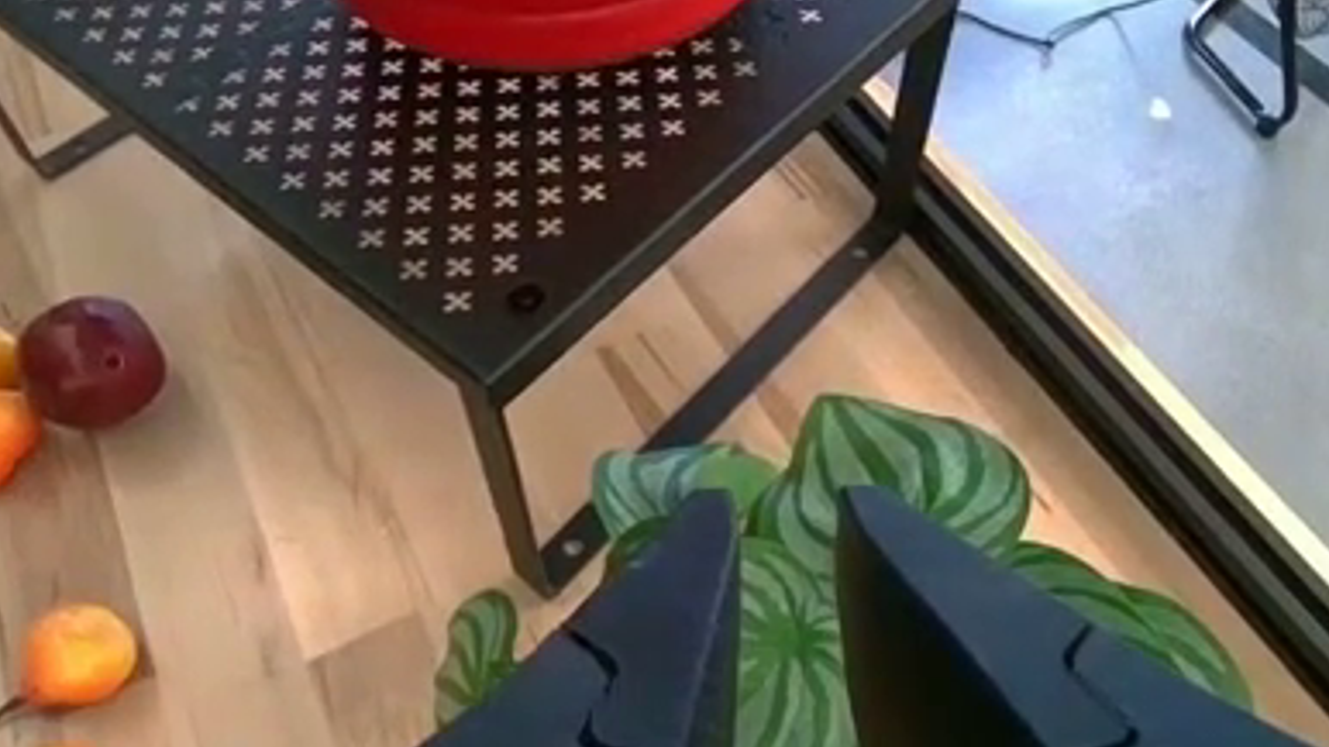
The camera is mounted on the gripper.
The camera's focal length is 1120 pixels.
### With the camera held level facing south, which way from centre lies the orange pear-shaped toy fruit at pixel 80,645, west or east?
east

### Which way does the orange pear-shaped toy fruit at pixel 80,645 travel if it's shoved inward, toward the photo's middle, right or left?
right

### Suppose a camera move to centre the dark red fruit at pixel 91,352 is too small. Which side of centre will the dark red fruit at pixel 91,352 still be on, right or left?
left

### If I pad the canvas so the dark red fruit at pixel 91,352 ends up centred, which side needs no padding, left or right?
right

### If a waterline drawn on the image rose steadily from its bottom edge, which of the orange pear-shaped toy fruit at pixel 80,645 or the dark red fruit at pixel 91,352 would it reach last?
the dark red fruit

